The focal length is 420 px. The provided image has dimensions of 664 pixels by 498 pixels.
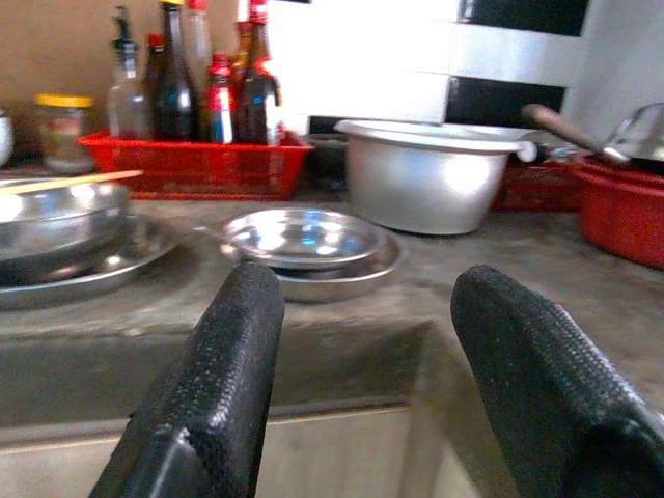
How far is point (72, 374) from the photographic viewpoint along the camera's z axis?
0.971ft

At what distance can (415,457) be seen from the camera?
0.39 metres

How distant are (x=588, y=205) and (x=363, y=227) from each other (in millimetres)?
345

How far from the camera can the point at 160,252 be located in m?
0.35

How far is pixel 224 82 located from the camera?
24.00 inches

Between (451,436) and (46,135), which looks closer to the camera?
(451,436)

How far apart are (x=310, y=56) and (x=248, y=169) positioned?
0.32 metres

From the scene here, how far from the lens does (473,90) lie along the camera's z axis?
0.90m

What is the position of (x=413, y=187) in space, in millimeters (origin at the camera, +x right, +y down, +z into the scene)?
(99, -70, 517)

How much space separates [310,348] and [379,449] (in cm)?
14.1

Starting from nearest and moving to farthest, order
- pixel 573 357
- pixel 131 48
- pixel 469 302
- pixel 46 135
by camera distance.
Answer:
1. pixel 573 357
2. pixel 469 302
3. pixel 131 48
4. pixel 46 135

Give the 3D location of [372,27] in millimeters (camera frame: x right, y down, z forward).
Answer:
(79, -421, 815)

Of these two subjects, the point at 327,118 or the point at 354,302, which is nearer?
the point at 354,302

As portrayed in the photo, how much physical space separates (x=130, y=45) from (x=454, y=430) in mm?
606

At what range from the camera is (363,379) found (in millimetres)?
359

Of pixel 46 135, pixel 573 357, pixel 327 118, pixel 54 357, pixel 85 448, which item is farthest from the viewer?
pixel 327 118

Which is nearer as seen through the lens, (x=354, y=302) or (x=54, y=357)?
(x=54, y=357)

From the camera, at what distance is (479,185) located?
1.708 ft

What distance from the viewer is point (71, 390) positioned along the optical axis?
0.30m

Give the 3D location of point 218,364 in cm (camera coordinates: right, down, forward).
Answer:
(-1.7, 1.8, 6.2)

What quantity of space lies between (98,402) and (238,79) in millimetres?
487

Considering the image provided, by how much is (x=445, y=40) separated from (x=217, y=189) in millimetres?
565

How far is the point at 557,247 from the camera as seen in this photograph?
0.56 metres
